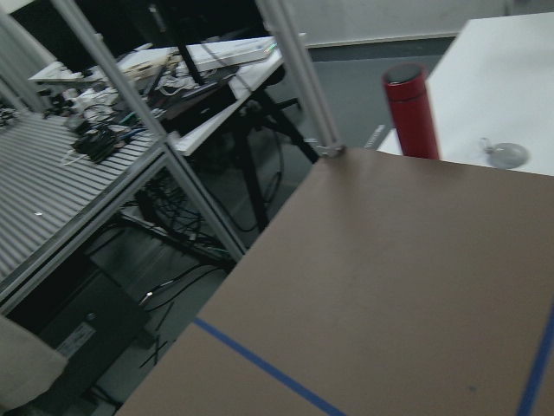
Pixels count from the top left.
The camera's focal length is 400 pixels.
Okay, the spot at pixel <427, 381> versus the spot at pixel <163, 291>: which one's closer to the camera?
The spot at pixel <427, 381>.
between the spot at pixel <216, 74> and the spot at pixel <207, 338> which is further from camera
The spot at pixel <216, 74>.
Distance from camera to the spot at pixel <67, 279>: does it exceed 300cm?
No.
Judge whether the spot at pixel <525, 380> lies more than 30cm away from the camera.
Yes.
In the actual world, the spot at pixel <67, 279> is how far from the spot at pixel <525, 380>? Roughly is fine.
131cm.
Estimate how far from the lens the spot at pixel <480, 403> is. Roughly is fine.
37cm.
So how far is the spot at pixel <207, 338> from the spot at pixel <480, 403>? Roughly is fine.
33cm.
